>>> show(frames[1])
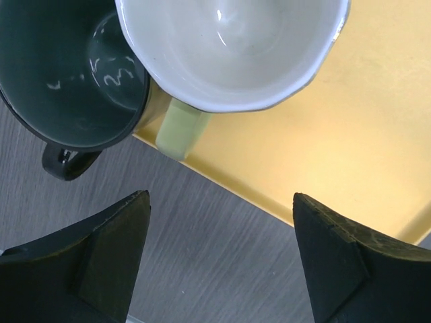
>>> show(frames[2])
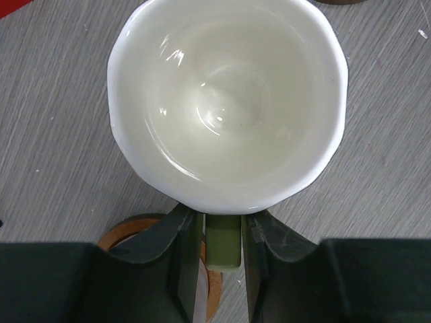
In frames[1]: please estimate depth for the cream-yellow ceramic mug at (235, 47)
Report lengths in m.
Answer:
It's about 0.206 m away.
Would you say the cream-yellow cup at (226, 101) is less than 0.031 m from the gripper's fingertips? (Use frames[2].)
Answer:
No
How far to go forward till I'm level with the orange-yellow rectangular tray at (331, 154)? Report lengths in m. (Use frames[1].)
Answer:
0.068 m.
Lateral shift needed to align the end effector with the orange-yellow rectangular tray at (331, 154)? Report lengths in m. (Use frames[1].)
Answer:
For the orange-yellow rectangular tray at (331, 154): 0.085 m right.
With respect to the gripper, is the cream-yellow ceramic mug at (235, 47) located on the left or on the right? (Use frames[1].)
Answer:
Right for the cream-yellow ceramic mug at (235, 47).
